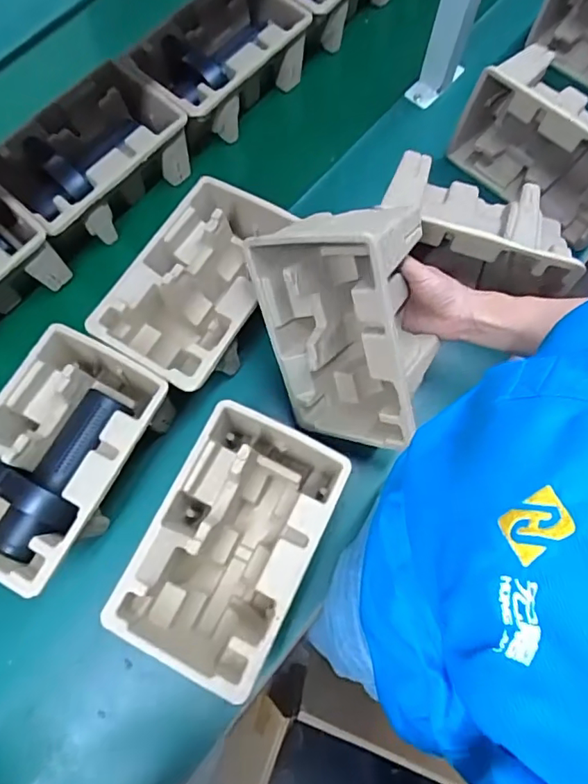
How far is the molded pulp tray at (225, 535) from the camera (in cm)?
53.0
